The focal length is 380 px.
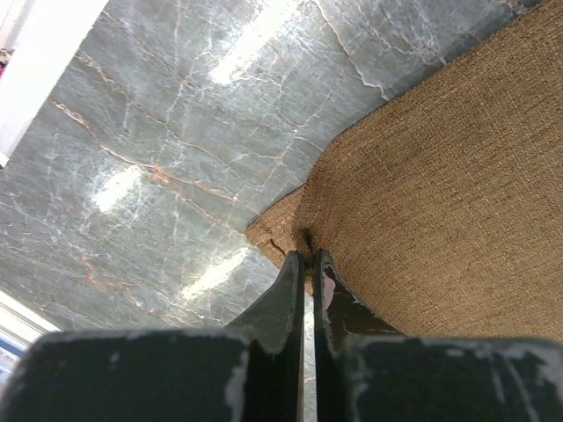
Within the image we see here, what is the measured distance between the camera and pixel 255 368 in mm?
38

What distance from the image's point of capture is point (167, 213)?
18.7 centimetres

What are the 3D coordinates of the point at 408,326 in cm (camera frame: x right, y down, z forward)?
(6.6, 6.0, 19.0)

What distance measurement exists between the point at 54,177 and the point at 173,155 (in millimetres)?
68

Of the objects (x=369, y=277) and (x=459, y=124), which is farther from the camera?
(x=369, y=277)

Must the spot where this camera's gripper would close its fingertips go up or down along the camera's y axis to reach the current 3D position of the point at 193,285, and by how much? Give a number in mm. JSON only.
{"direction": "down", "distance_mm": 22}

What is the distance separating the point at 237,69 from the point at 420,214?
90 millimetres

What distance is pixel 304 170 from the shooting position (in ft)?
0.51

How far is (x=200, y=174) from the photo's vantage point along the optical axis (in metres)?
0.17

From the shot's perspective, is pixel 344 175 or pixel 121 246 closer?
pixel 344 175

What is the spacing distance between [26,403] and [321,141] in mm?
127

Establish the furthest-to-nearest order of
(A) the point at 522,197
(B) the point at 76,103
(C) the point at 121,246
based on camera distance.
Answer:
1. (C) the point at 121,246
2. (B) the point at 76,103
3. (A) the point at 522,197

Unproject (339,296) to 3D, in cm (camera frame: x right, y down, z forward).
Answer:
(1.5, 2.2, 9.7)

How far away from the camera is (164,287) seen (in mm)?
222

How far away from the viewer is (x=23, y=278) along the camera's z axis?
0.25 m

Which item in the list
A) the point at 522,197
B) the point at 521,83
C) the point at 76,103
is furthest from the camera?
the point at 76,103

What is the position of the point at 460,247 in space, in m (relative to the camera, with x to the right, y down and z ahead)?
(0.077, 0.016, 0.156)

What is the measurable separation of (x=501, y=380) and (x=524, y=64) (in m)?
0.12

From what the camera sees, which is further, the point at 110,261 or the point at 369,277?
the point at 110,261

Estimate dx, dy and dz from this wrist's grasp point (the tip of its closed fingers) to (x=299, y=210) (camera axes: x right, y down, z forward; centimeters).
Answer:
(-0.4, -1.9, 1.7)

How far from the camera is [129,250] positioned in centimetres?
21.0

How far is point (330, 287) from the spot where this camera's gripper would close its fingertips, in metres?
0.04

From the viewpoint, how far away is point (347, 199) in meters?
0.16

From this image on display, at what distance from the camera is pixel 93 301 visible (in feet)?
0.81

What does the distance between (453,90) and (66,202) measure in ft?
0.61

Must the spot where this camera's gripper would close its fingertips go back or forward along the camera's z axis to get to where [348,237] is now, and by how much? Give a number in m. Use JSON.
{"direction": "forward", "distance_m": 0.019}

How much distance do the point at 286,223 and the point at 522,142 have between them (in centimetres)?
9.9
